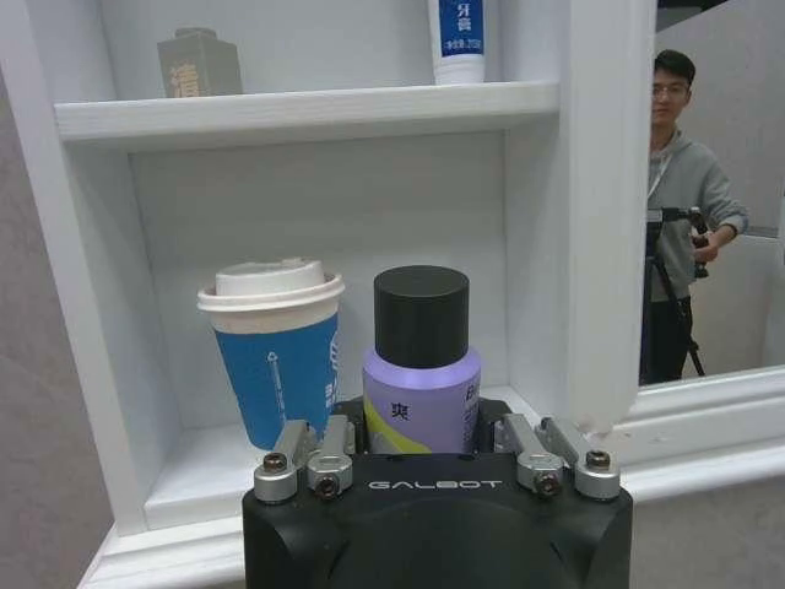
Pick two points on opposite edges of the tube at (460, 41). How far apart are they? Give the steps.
Actual size ≈ 3.1 cm
Opposite edges: (432, 42), (484, 41)
Size in the image = √((484 − 432)² + (42 − 41)²) = 52 px
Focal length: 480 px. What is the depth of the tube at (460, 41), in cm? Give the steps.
Distance = focal length × actual size ÷ size in the image = 480 × 3.1 ÷ 52 = 28.6 cm
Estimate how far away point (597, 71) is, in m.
0.241
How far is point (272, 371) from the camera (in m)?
0.275
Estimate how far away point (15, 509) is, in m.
0.357
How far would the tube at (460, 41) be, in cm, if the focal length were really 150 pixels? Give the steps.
Distance = focal length × actual size ÷ size in the image = 150 × 3.1 ÷ 52 = 8.9 cm
